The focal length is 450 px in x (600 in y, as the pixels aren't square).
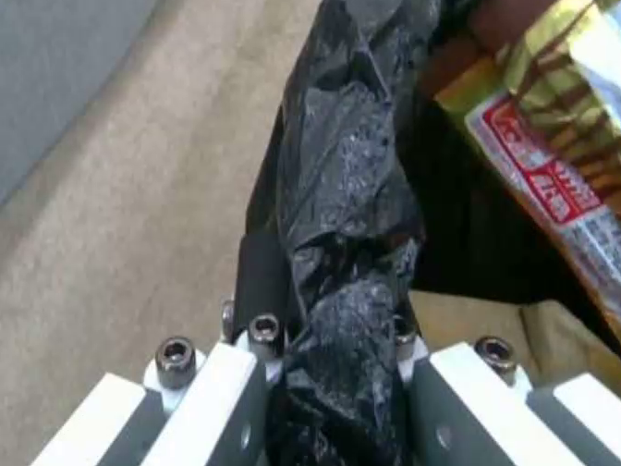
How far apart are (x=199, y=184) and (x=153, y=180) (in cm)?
5.2

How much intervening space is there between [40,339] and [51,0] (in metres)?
0.245

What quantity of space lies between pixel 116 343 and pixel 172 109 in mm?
228

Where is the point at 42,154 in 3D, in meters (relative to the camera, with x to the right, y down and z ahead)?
(-0.302, -0.066, 0.481)

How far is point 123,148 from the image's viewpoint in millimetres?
513

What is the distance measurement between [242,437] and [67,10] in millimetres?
460

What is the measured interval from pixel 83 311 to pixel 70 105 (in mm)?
182

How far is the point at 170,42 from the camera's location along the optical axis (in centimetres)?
58.4

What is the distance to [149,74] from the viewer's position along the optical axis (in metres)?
0.559

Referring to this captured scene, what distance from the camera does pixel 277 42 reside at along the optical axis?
0.613 m

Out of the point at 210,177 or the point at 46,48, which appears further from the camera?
the point at 210,177

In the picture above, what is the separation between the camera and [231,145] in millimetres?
537

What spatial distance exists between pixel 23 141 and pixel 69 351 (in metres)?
0.174

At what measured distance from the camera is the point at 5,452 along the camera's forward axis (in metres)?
0.379

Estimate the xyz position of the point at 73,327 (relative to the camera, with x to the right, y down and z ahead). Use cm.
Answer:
(-23.4, 7.0, 42.8)

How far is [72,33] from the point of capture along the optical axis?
0.448 meters

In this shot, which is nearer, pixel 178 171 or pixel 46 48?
pixel 46 48

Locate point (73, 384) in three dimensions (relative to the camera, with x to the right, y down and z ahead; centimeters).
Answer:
(-22.4, 10.7, 40.9)

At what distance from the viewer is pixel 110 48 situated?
0.513 meters

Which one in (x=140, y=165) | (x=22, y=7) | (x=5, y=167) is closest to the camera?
(x=22, y=7)

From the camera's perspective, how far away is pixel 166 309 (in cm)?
45.0

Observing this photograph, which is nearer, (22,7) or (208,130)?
(22,7)

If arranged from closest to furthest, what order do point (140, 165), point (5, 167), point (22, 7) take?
1. point (22, 7)
2. point (5, 167)
3. point (140, 165)
